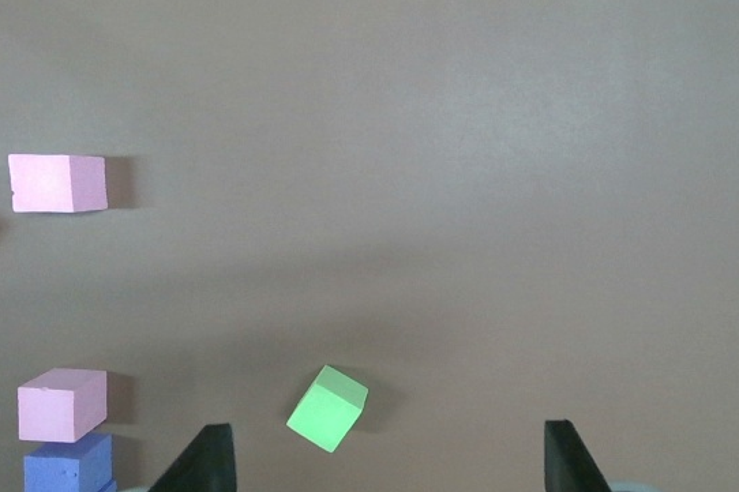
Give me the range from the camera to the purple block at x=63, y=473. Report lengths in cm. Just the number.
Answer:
56.9
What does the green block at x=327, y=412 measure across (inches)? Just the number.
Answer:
2.3
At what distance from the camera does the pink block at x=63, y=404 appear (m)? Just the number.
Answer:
0.563
